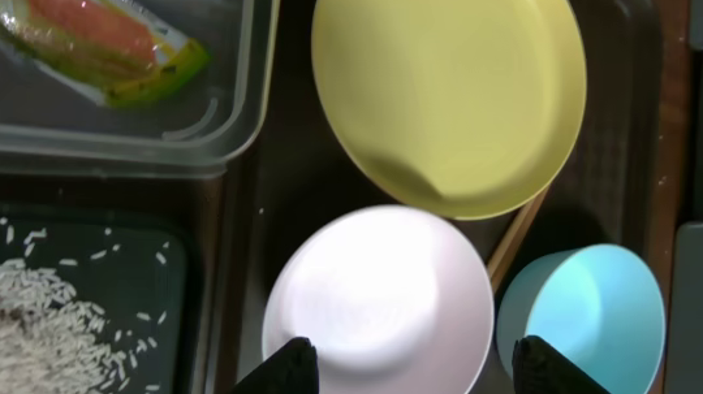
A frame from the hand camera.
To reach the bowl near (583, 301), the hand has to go right.
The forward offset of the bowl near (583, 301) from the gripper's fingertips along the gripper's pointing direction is 7 inches.
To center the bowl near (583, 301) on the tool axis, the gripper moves 5 inches to the right and 5 inches down.
